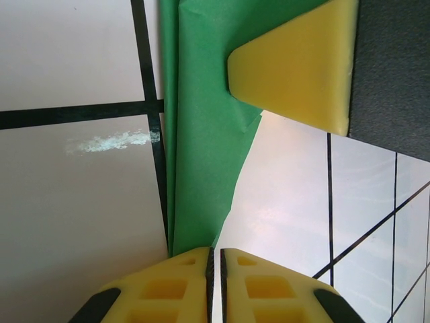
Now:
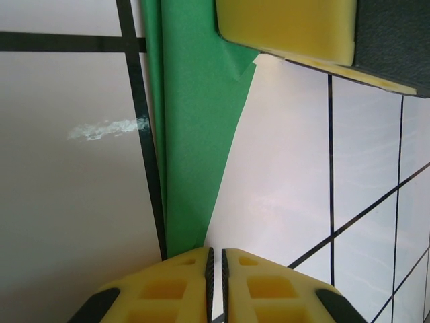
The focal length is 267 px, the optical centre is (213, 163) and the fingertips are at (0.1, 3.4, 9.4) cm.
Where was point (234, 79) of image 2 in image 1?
[241, 131]
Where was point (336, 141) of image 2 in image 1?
[335, 168]
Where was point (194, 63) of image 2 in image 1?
[207, 120]
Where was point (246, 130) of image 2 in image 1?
[250, 169]
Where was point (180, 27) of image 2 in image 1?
[194, 88]
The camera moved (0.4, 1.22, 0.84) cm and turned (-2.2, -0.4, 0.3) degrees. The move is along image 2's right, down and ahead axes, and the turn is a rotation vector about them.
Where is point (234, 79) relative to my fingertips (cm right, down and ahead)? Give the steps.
Same point in image 1: (241, 131)
Lens distortion: small
Without the rotation = (241, 131) rotated by (2.2, 0.4, -0.3) degrees = (243, 120)
Shift in y = 120 - 79 = 41 px
Pixels from centre = 120 - 163 = -43 px
Depth = (focal length * move down - pixels from centre * move ahead) / shift = (267 * 1.22 - (-43) * 0.84) / 41 = (325.74 - (-36.12)) / 41 = 361.86 / 41 = 8.8 cm
Right of the camera = (x - centre x) * depth / focal length = (234 - 213) * 8.8 / 267 = 0.7 cm
Down from the camera = (y - centre y) * depth / focal length = (79 - 163) * 8.8 / 267 = -2.8 cm
From the fingertips = (right, down, depth) - fingertips = (0.7, -2.8, 8.8) - (0.1, 3.4, 9.4) = (0.6, -6.2, -0.6) cm
If I closed now, would that point be between the fingertips? no
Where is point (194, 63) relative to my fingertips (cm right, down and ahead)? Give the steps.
Same point in image 1: (207, 120)
Lens distortion: small
Without the rotation = (207, 120) rotated by (2.2, 0.4, -0.3) degrees = (209, 109)
Shift in y = 109 - 63 = 46 px
Pixels from centre = 109 - 163 = -54 px
Depth = (focal length * move down - pixels from centre * move ahead) / shift = (267 * 1.22 - (-54) * 0.84) / 46 = (325.74 - (-45.36)) / 46 = 371.1 / 46 = 8.1 cm
Right of the camera = (x - centre x) * depth / focal length = (194 - 213) * 8.1 / 267 = -0.6 cm
Down from the camera = (y - centre y) * depth / focal length = (63 - 163) * 8.1 / 267 = -3.0 cm
From the fingertips = (right, down, depth) - fingertips = (-0.6, -3.0, 8.1) - (0.1, 3.4, 9.4) = (-0.7, -6.4, -1.3) cm
If I closed now, would that point be between the fingertips? no
